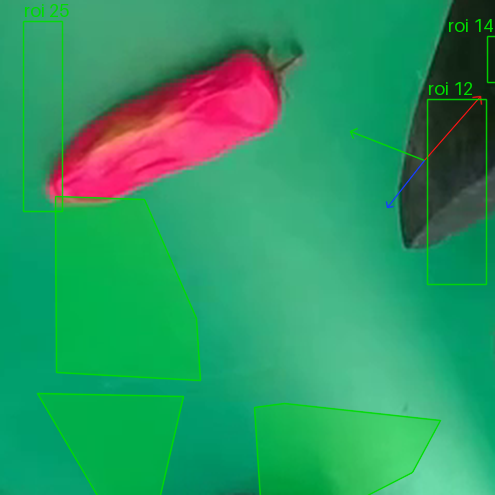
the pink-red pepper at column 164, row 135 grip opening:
4 cm
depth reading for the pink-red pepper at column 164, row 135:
31 cm
